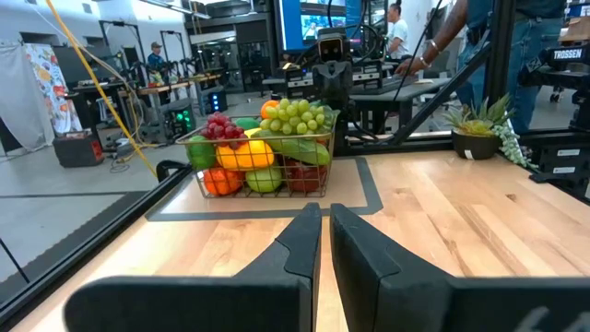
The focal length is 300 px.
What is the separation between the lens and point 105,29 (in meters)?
4.332

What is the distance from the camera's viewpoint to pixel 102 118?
4415mm

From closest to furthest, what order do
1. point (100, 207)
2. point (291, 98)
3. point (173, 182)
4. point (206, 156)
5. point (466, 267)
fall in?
point (466, 267)
point (206, 156)
point (291, 98)
point (173, 182)
point (100, 207)

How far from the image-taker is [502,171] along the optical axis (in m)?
0.574

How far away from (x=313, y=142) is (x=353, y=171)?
18.9 centimetres

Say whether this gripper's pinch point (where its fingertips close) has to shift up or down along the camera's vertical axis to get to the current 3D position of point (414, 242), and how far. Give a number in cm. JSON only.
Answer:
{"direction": "down", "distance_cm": 7.7}

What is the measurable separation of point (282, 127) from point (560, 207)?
17.50 inches

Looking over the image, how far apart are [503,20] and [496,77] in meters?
0.114

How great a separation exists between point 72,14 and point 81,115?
1.573 meters

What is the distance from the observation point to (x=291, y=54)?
143.6 cm

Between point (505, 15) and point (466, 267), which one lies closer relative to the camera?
point (466, 267)

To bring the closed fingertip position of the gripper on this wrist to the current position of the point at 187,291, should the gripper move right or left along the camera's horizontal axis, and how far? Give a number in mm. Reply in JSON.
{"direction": "left", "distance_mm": 23}

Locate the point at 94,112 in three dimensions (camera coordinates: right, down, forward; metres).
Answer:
(-2.727, -0.752, 3.976)

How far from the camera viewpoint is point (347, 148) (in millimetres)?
747

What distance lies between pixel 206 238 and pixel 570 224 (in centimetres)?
50.5

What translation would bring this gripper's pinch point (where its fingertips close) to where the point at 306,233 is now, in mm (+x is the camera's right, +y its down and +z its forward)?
(-8, -2, -29)

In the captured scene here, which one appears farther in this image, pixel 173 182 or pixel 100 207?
pixel 100 207

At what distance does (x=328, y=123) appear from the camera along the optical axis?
0.509 metres

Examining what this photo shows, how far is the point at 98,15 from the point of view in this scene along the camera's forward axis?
4.378m

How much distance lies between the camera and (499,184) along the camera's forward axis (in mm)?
522

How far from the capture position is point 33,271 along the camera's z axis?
1.807 meters

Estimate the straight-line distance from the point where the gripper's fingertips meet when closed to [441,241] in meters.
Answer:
0.340

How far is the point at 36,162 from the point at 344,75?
524.5cm

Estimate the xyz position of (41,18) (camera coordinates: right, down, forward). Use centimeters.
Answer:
(-366.8, -214.6, 423.4)

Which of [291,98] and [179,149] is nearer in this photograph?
[291,98]

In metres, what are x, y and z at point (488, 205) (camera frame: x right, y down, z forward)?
(0.297, 0.056, 0.461)

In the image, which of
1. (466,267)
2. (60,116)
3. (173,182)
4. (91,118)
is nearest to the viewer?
(466,267)
